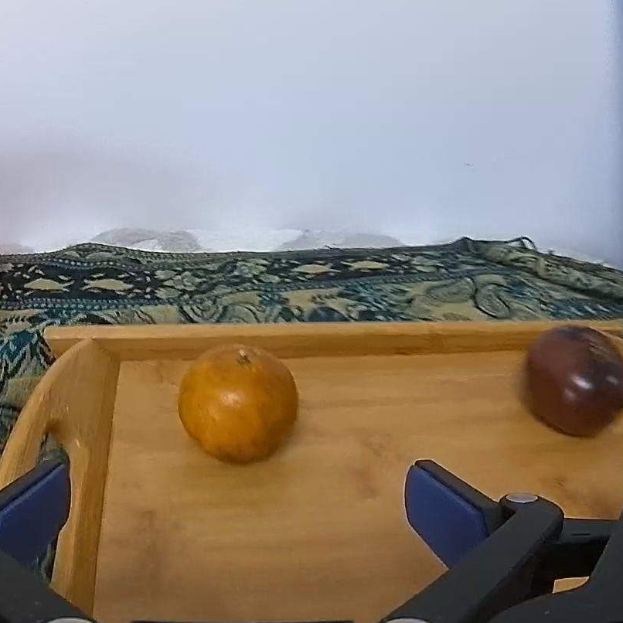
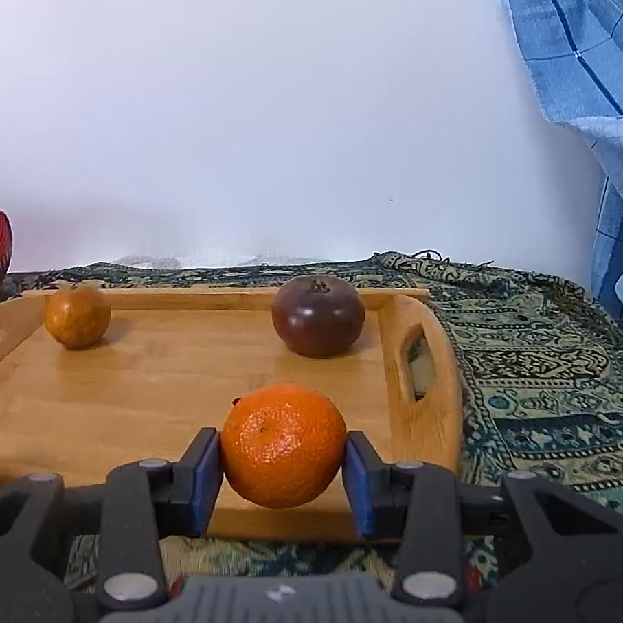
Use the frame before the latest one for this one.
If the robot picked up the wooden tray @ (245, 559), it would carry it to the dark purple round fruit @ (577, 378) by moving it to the right in the frame.
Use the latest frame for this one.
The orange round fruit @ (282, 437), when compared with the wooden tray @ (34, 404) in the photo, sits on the right.
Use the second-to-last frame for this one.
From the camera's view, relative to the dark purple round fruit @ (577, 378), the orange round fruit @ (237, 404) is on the left.
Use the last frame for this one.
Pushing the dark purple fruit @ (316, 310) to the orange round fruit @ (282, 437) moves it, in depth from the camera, closer
